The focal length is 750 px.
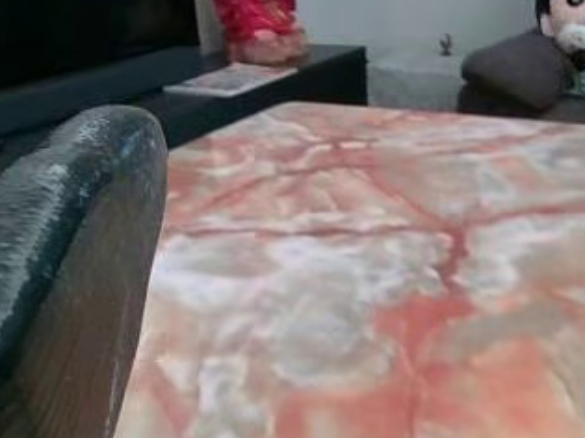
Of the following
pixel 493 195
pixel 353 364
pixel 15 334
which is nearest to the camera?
pixel 15 334

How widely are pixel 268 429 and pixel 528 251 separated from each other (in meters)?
0.224

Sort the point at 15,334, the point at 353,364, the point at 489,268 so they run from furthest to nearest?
the point at 489,268
the point at 353,364
the point at 15,334

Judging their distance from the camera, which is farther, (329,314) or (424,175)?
(424,175)

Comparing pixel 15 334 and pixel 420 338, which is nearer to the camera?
pixel 15 334

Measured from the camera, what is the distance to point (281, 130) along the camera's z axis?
0.797m

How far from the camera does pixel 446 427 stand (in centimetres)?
33.2

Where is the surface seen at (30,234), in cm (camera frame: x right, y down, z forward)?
(-2.3, 0.1, 6.6)

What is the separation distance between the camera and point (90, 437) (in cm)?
7.7

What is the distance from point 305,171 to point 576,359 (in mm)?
339

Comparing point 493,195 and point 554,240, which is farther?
point 493,195

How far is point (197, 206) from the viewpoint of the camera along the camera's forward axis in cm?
60.2

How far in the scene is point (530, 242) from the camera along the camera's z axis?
494 mm

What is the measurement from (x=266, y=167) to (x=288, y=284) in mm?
236

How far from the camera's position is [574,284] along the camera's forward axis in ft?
1.434

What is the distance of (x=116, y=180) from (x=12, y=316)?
0.021m

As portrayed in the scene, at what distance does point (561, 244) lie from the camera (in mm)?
487

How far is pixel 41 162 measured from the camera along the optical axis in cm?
7.5

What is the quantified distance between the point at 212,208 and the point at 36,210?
529mm

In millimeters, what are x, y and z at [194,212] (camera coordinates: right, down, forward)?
(-78, -6, 595)

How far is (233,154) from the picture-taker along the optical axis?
2.400 feet

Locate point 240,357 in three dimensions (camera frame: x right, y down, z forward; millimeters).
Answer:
(-27, 71, 396)
